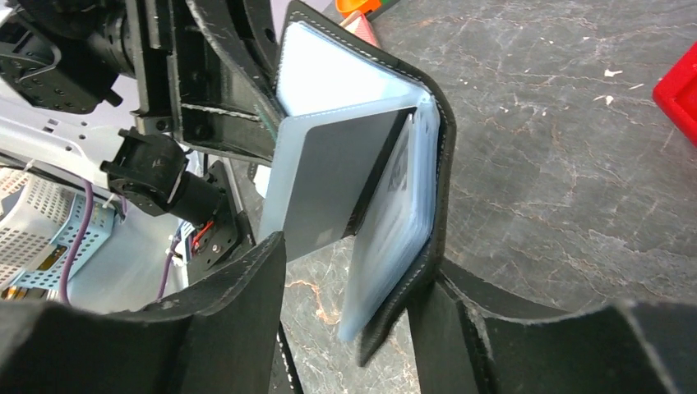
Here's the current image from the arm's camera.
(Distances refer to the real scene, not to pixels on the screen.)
The direct distance between the spot at pixel (75, 162) and the spot at pixel (449, 296) works out to 44.9 cm.
The direct distance between the spot at pixel (436, 135) and the spot at pixel (190, 215) works out to 43.2 cm.
The direct distance between the spot at pixel (442, 377) and the spot at pixel (504, 38) works out to 35.0 cm.
Between the spot at pixel (436, 135) and the spot at pixel (449, 296), the one lying at greater depth is the spot at pixel (436, 135).
